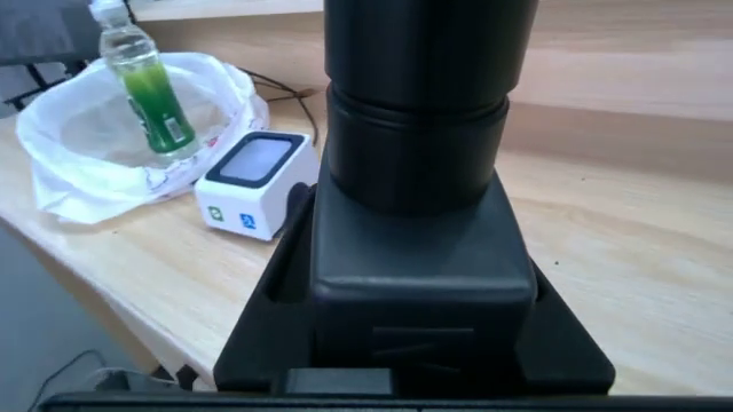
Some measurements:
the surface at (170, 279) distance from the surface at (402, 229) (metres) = 0.360
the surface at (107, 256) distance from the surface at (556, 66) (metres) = 0.575
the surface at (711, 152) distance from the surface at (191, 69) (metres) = 0.672
